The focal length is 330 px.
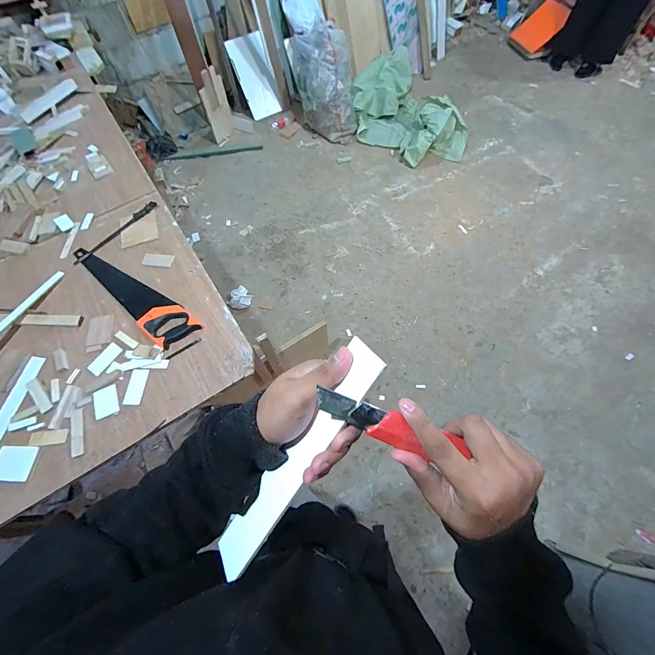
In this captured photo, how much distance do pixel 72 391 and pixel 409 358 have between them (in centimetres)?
133.4

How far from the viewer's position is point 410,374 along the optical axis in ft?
5.286

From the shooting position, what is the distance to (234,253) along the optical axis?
6.598ft

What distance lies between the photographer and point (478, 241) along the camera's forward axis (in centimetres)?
197.9

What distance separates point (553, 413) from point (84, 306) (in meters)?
1.909

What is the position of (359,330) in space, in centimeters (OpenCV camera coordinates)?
(16.5, 1.5, 169.4)

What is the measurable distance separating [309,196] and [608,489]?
2168 millimetres

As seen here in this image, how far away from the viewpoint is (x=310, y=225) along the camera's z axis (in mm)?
2048

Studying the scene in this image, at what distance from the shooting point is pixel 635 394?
5.051 feet

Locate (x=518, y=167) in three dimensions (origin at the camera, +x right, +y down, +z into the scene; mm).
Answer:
(1325, -1107, 2270)

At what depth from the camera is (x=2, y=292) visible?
3.301ft

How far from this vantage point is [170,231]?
3.522 feet

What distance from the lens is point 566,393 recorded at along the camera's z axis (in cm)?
154.6

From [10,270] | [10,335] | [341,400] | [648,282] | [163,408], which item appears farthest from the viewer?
[648,282]

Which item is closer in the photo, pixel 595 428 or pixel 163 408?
pixel 163 408

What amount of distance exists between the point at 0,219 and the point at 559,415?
7.802 feet

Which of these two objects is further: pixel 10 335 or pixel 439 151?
pixel 439 151

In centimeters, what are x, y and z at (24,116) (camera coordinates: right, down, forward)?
(-128.5, -89.5, 138.7)

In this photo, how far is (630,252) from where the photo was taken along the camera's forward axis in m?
1.890

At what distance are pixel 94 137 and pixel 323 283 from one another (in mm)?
1184

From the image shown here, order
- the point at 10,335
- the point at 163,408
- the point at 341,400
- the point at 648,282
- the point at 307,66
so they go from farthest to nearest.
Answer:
the point at 307,66
the point at 648,282
the point at 10,335
the point at 163,408
the point at 341,400

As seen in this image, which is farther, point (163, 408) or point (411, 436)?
point (163, 408)

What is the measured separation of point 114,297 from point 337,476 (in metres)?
1.096
